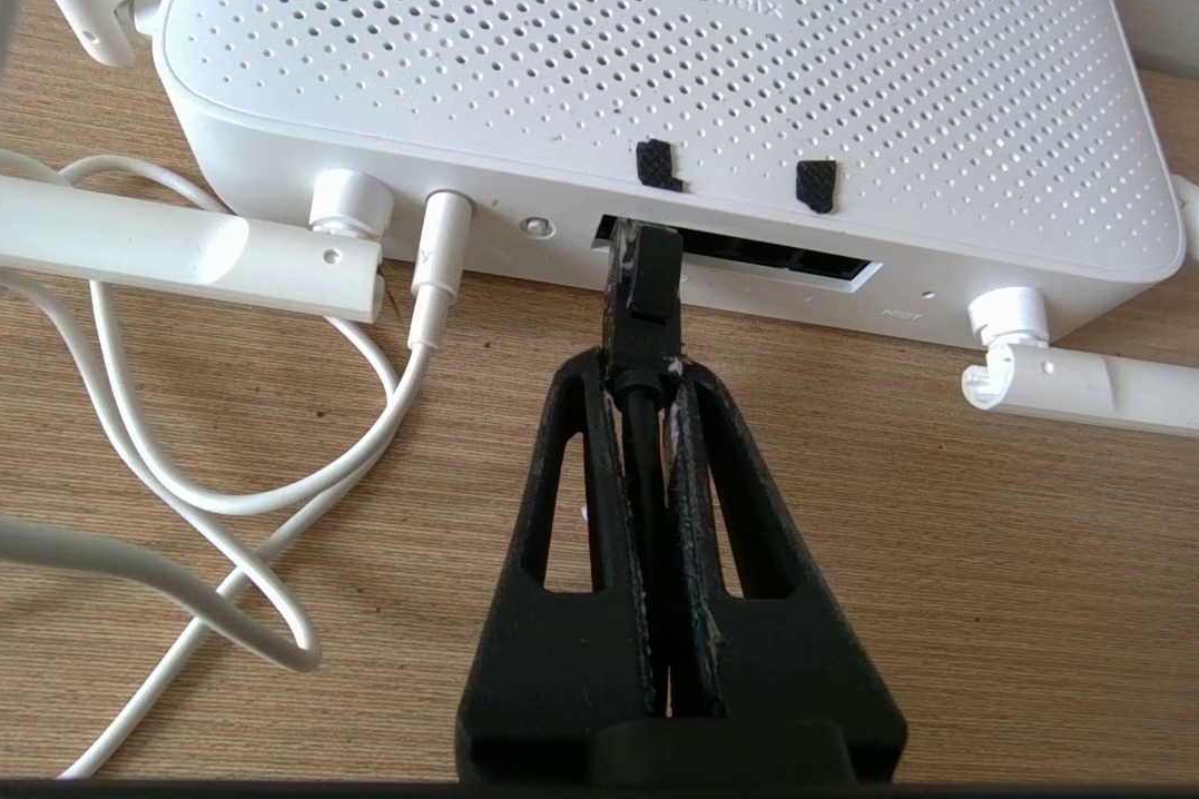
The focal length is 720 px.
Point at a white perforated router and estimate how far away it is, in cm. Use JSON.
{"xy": [490, 99], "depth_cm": 11.8}
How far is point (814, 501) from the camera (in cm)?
14.1
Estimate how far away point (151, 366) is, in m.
0.128
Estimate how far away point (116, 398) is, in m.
0.119
